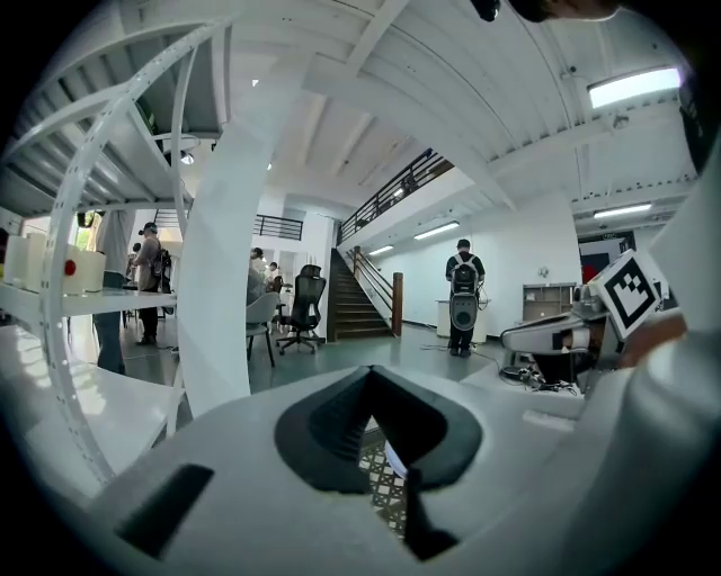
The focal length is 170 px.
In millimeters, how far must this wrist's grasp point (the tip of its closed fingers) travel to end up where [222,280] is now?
648

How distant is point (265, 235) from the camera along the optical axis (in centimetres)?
538.0

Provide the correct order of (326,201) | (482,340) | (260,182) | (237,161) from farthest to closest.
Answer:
(326,201) > (482,340) > (260,182) > (237,161)

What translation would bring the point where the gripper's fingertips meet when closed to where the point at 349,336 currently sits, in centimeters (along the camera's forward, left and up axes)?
(274.1, 28.7, -84.6)

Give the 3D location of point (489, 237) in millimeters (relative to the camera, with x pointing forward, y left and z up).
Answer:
(2807, -2381, 911)

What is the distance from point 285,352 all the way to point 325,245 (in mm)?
1676

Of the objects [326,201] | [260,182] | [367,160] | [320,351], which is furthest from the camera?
[326,201]

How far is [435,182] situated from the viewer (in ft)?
8.076

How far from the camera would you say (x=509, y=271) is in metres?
2.481

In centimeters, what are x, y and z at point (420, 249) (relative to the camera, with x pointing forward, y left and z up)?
(440.5, -147.0, 96.5)

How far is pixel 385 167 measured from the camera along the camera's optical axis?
5.939m

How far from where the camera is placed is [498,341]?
255.9cm

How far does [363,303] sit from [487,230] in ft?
10.019

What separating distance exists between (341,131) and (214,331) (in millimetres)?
6665

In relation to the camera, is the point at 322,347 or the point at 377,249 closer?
the point at 322,347

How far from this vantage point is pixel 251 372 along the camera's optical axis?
1323 mm

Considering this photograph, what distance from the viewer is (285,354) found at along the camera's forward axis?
6.165 feet

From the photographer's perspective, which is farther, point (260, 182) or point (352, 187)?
point (352, 187)

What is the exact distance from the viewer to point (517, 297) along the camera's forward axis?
7.710 ft

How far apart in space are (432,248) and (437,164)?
1959mm

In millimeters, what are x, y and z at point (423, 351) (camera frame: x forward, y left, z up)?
(2306, -825, -969)

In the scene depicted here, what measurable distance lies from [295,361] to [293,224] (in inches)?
233.23

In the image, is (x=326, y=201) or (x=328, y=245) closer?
(x=328, y=245)

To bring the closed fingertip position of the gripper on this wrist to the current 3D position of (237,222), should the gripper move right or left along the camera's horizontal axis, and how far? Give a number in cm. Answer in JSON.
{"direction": "left", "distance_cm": 49.8}

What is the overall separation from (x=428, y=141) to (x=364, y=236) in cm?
344.0

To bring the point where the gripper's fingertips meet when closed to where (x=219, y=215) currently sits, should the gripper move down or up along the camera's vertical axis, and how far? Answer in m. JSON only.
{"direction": "up", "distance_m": 0.302}

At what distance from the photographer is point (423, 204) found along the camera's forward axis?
8.994 ft
